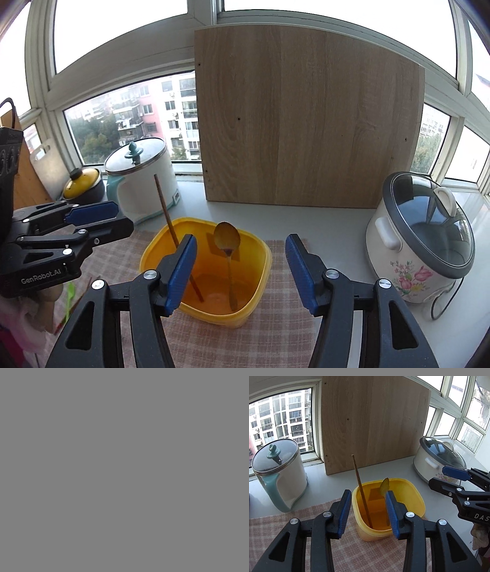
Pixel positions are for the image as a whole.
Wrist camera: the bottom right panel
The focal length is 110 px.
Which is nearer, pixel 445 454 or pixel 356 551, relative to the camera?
pixel 356 551

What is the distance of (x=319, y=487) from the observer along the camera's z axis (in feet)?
1.21

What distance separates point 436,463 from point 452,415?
1.06 meters

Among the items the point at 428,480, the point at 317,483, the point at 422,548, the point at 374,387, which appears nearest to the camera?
the point at 422,548

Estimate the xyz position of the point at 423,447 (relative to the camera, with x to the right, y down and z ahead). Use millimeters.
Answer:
(226, -107, 422)

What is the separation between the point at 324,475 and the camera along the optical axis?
0.41 metres

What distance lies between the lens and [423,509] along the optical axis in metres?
0.21

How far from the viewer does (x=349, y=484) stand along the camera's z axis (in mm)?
406

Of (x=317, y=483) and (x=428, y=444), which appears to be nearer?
(x=317, y=483)

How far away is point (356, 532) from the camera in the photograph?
28.2cm

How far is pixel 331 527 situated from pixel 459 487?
152mm

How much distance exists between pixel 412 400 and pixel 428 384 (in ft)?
1.06

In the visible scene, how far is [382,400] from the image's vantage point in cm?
34.7

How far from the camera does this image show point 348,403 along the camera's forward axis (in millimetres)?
300

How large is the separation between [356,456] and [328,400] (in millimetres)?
234

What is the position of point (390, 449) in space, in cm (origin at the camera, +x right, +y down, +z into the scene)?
(9.7, -11.5, 50.9)

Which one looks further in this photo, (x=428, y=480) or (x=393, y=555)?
(x=428, y=480)

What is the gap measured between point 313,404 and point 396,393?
319 millimetres

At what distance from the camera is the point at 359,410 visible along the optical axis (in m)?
0.33

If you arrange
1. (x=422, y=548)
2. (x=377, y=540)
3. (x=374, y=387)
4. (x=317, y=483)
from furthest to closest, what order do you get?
(x=317, y=483) > (x=374, y=387) > (x=377, y=540) > (x=422, y=548)

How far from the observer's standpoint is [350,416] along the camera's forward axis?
331 mm

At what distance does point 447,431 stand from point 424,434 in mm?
599

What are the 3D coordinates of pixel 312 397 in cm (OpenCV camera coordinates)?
(-20.7, -27.3, 29.5)
